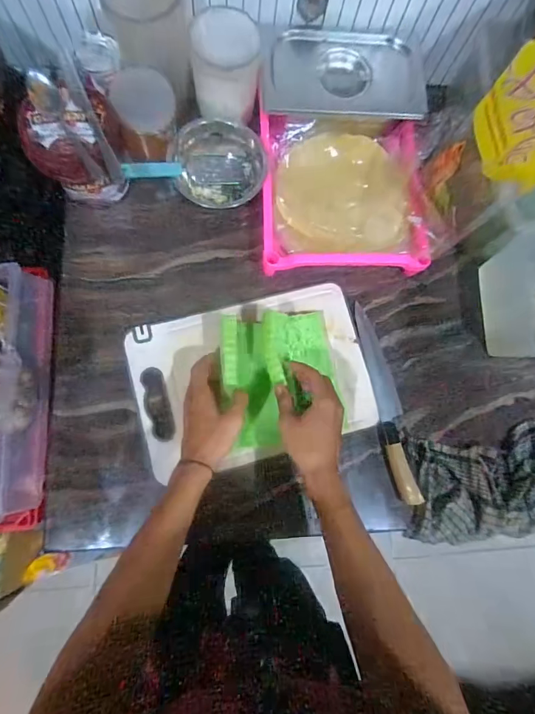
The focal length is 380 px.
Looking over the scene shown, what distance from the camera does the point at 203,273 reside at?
2.083 feet

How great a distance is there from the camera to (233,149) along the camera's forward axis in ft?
2.037

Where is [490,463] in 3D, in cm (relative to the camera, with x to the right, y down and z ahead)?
(34.9, 16.6, 60.0)

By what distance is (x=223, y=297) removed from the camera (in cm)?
60.9

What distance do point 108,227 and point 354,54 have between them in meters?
0.483

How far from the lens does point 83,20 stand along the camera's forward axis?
58.3 cm

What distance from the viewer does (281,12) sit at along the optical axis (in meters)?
0.593

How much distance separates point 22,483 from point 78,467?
0.272ft

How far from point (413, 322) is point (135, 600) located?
0.546 metres

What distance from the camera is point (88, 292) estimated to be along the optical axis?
61.0 centimetres

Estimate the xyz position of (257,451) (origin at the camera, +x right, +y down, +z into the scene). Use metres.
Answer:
(-0.015, 0.139, 0.563)

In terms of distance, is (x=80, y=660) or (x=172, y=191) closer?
(x=80, y=660)

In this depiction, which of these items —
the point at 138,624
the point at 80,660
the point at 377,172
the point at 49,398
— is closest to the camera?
the point at 80,660

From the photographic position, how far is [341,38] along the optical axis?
60.5 centimetres

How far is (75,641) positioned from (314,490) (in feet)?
0.831

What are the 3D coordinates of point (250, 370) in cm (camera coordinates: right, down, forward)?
(-2.5, 1.9, 56.3)

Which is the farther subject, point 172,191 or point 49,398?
point 172,191

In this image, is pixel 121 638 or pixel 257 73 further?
pixel 257 73

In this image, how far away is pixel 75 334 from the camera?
58.9 centimetres

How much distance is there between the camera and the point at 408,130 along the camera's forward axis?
0.638 metres

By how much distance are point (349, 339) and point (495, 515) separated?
1.154ft

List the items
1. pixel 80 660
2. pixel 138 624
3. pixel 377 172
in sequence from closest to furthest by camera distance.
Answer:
1. pixel 80 660
2. pixel 138 624
3. pixel 377 172

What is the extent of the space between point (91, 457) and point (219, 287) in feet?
1.048
